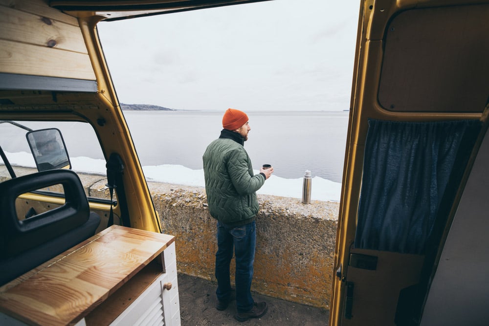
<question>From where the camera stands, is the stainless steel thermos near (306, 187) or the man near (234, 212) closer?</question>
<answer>the man</answer>
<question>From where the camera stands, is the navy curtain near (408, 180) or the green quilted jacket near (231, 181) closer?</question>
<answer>the navy curtain</answer>
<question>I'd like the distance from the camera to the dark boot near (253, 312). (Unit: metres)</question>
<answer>approx. 2.195 m</answer>
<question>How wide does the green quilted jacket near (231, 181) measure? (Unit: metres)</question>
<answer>approx. 0.448 m</answer>
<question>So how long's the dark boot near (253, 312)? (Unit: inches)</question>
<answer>approx. 11.5 in</answer>
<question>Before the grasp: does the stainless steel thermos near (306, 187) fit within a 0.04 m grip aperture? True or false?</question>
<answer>false</answer>
